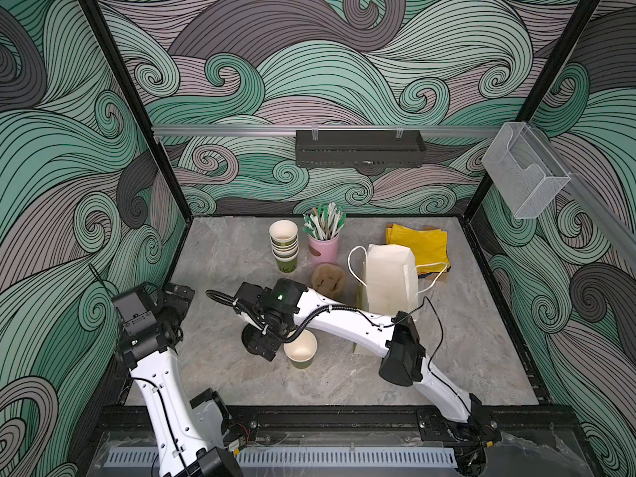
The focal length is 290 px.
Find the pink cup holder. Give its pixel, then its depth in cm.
(320, 251), 99.5 cm
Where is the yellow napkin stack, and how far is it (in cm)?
(430, 248), 106.6 cm
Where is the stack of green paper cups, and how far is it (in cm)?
(283, 234), 96.8 cm
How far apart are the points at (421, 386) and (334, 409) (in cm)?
31.8
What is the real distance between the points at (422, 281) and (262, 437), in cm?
67.9
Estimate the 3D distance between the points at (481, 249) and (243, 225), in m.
0.969
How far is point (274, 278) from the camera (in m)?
1.044
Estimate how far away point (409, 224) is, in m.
1.211
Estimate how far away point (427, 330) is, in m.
0.917
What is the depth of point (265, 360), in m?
0.859
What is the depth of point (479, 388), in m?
0.807
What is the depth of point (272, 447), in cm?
72.2
